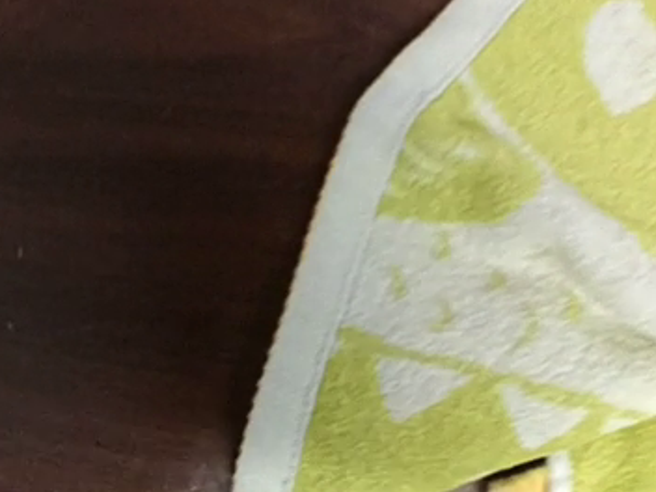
Estimate how far from the lens the point at (241,237) is.
=> 16.3 centimeters.
distance from the point at (19,427) to the point at (6,209)?
=> 6.1 centimeters.
Guess how far the point at (6,209) is from the lens.
=> 15.5 centimeters.
Estimate the camera's range to the point at (591,86).
=> 17.3 centimeters.
How far does the point at (591,86) sit from the point at (241,237)?
=> 11.2 centimeters.
I want to know how far the point at (617,440) is from the point at (489,101).
=> 10.7 centimeters.
